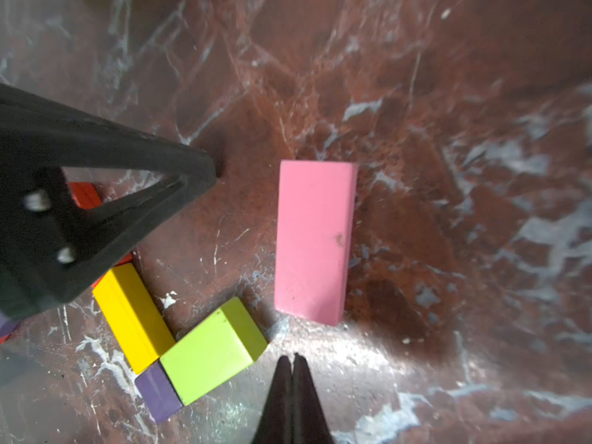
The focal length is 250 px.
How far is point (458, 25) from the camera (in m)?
0.085
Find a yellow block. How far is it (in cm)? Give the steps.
Position in the image: (136, 322)
Edge pixels: (111, 329), (154, 305)
Span in pixels = √((154 - 111)² + (329 - 305)²) = 49 px
Real span ≈ 3.2 cm
Distance from the camera = focal length · real span / span in pixels = 250 · 3.2 / 49 = 16.3 cm
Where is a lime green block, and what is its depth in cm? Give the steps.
Position in the image: (225, 344)
Edge pixels: (195, 327), (229, 378)
Span in pixels = √((229 - 195)² + (378 - 327)²) = 61 px
Real span ≈ 3.0 cm
Distance from the camera = focal length · real span / span in pixels = 250 · 3.0 / 61 = 12.3 cm
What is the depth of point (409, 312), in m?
0.102
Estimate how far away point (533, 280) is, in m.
0.085
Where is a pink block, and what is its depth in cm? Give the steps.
Position in the image: (316, 185)
Edge pixels: (304, 318), (319, 161)
Span in pixels = √((319 - 304)² + (318 - 161)²) = 158 px
Real span ≈ 6.0 cm
Distance from the camera = focal length · real span / span in pixels = 250 · 6.0 / 158 = 9.5 cm
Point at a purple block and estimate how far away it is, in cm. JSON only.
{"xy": [163, 403], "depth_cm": 15.0}
